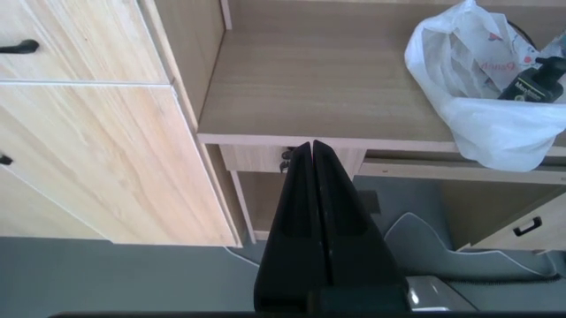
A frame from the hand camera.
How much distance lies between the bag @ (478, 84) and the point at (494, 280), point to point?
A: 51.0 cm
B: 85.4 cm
B

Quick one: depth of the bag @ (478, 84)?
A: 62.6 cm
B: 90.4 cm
A

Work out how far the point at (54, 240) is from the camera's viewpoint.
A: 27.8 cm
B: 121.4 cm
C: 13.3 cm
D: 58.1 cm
B

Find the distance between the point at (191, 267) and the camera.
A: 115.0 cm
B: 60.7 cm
A

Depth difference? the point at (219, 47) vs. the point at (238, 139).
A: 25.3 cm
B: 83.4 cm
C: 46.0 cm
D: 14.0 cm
D

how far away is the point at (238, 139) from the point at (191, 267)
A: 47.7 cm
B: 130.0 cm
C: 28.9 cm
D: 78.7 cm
D

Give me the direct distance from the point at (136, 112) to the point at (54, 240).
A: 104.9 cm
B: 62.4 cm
A

